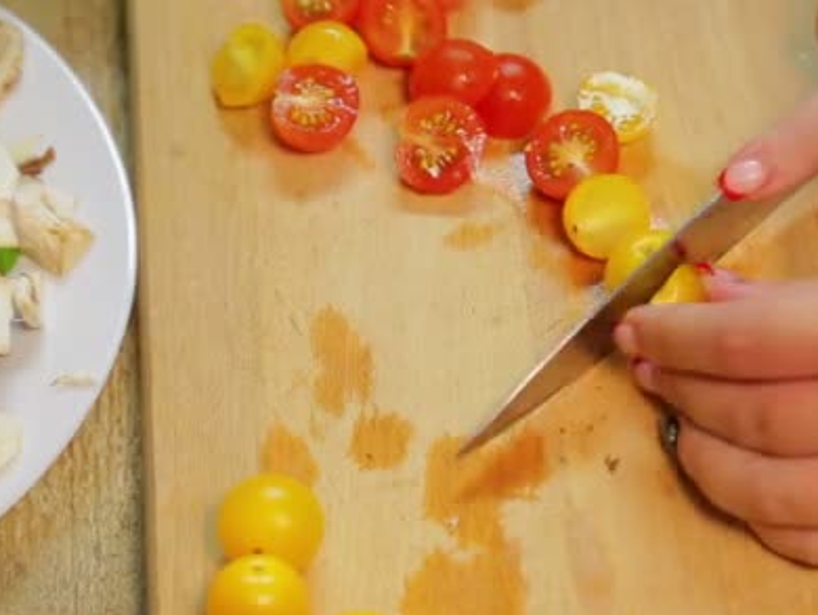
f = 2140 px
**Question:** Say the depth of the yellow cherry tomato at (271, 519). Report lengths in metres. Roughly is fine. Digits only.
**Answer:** 0.53

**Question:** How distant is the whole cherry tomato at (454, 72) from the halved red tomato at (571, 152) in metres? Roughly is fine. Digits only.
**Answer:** 0.04

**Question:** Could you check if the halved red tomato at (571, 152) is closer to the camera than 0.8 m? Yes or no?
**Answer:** Yes

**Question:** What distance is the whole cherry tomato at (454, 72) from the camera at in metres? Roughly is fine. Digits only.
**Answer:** 0.61

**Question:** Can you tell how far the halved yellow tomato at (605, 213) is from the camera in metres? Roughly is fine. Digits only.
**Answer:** 0.59

